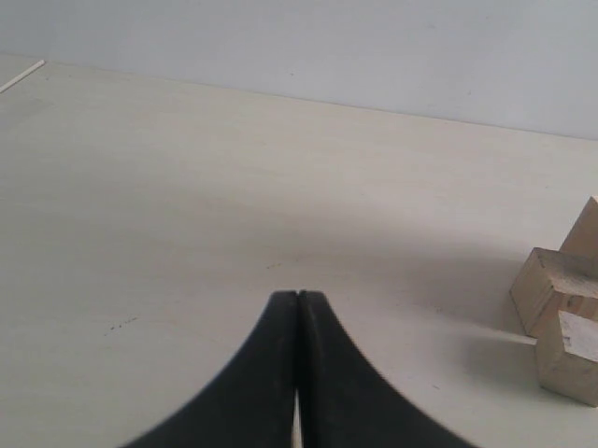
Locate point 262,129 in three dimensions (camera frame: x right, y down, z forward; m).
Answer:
(-0.045, -0.095, 0.588)

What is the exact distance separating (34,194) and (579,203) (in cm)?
57.2

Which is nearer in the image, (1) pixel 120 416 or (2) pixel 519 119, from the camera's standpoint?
(1) pixel 120 416

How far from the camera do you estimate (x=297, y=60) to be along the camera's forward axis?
2.142ft

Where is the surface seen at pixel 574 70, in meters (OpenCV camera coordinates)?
(0.379, -0.182, 0.637)

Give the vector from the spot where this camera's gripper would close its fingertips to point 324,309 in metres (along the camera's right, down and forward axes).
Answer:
(0.005, -0.008, -0.015)

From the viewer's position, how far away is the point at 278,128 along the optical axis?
59.6 centimetres

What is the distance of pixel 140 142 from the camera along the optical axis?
0.526m

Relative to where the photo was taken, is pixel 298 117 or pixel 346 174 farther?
pixel 298 117

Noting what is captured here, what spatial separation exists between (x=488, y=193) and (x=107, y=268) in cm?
40.3

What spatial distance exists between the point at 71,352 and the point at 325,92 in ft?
1.631

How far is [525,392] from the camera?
1.030 ft

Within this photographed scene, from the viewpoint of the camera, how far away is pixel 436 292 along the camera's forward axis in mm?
383

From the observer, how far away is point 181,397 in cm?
28.3

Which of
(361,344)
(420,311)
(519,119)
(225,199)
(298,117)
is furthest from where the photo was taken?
(519,119)

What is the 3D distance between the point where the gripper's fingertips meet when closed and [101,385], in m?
0.219

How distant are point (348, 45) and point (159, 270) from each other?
16.62 inches

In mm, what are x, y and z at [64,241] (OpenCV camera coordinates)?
(-192, 31, 382)

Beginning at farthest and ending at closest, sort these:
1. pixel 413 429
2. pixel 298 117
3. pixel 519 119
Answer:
1. pixel 519 119
2. pixel 298 117
3. pixel 413 429

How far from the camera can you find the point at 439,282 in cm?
39.3

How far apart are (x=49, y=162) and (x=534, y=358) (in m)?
0.471

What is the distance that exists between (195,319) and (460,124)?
500mm

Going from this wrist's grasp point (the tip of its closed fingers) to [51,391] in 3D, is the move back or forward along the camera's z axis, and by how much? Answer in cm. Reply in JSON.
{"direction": "forward", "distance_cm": 15.8}

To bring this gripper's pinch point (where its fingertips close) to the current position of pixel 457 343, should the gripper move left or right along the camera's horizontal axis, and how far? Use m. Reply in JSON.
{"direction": "right", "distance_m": 0.117}

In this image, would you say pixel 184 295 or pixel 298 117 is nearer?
pixel 184 295

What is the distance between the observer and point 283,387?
75 mm

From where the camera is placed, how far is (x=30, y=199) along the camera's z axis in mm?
421
